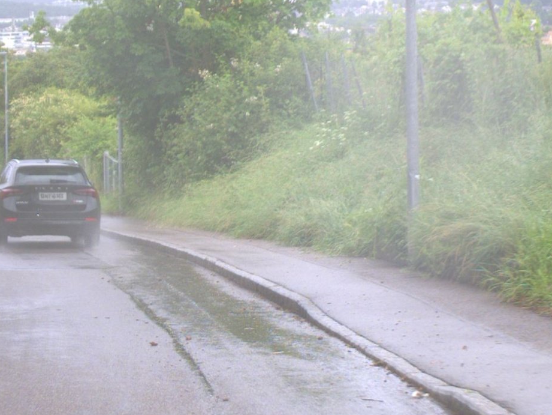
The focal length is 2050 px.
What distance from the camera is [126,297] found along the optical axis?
2204cm

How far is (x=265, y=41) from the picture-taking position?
4342 cm

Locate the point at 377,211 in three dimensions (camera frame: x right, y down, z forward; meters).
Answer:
(1.33, 0.05, 27.09)

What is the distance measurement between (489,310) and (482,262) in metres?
1.94

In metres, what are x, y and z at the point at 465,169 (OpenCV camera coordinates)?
(2.37, -0.47, 25.84)

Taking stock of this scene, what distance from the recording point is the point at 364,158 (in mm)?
35543

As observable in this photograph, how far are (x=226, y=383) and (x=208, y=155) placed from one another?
32289 mm

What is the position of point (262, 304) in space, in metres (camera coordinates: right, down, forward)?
(-0.13, 0.96, 20.73)

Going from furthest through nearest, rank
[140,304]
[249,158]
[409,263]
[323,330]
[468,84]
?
[249,158], [468,84], [409,263], [140,304], [323,330]

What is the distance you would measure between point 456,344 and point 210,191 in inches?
1059

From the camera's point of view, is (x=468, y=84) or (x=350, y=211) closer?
(x=350, y=211)

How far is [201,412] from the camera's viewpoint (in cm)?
1159

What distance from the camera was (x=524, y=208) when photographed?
19.9 metres

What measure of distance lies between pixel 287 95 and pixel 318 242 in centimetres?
1379

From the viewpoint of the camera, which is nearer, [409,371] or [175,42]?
[409,371]

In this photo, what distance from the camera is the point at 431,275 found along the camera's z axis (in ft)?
69.9

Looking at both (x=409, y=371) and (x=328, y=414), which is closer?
(x=328, y=414)

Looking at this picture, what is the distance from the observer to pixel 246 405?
480 inches

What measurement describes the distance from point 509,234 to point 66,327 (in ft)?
13.4

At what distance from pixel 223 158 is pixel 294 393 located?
2914 cm

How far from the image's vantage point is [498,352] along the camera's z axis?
14162mm

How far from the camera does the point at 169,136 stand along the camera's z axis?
46180mm

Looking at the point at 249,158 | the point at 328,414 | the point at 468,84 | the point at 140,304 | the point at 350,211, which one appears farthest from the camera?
the point at 249,158
